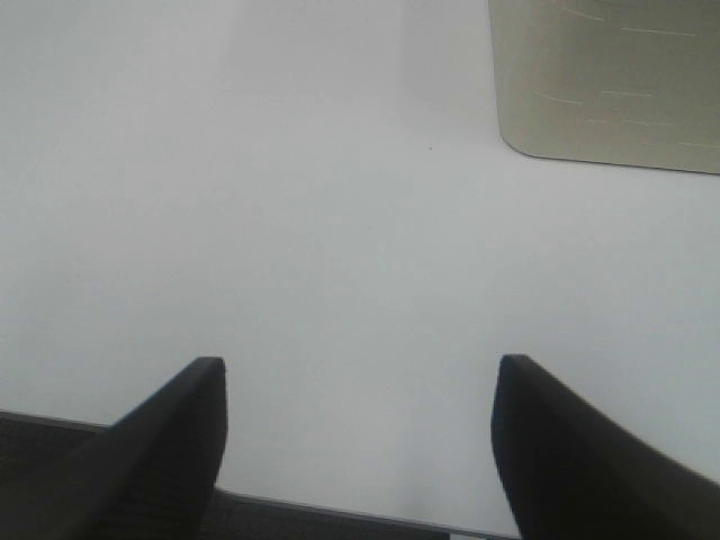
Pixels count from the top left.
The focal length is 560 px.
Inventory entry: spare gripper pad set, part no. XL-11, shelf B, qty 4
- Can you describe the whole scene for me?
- The camera looks down at a mostly empty white surface, with two dark, blurry gripper fingers at the bottom. Part of a beige object with faint light streaks on it shows at the top right. Past the near edge of the surface it's dark.
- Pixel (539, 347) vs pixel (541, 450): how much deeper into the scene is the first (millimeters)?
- approx. 269mm
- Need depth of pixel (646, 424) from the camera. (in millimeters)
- approx. 338mm
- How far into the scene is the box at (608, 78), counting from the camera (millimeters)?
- approx. 382mm
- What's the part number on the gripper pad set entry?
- The part number is XL-11.
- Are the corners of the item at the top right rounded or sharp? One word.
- Rounded
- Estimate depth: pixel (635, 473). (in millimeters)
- approx. 75mm
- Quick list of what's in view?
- White surface, beige object, two dark gripper fingers
